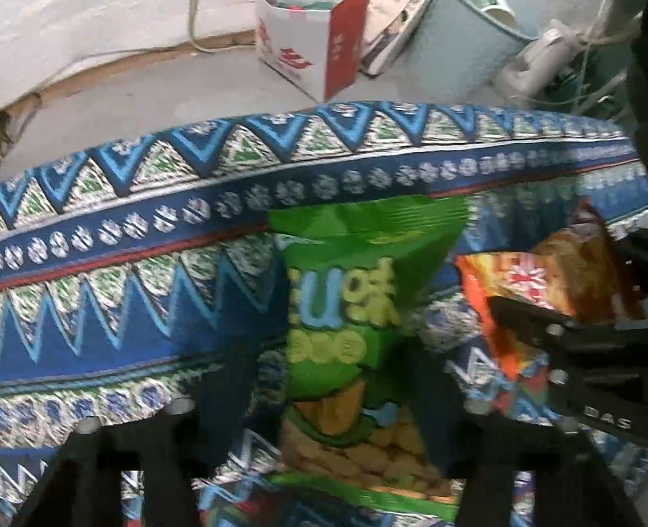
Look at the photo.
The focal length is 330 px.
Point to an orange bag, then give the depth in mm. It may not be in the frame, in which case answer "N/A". <556, 283>, 136 millimeters
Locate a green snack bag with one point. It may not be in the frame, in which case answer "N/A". <354, 326>
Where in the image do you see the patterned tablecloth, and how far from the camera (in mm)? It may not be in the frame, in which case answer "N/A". <114, 240>, 121 millimeters
